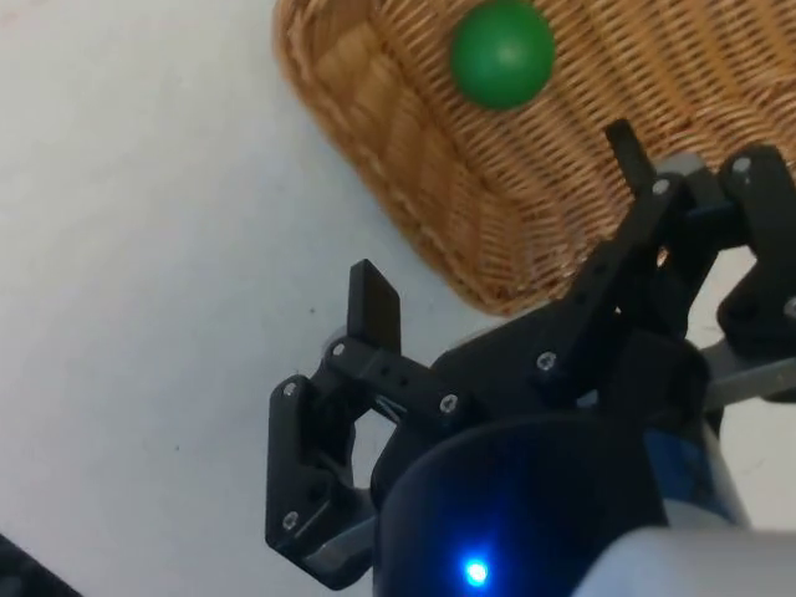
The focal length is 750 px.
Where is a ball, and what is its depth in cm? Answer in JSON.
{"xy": [501, 51], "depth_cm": 31.6}
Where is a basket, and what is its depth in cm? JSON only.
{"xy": [411, 162], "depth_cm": 33.9}
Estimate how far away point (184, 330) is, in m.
0.46
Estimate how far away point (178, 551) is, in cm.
59.3
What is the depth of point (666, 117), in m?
0.36
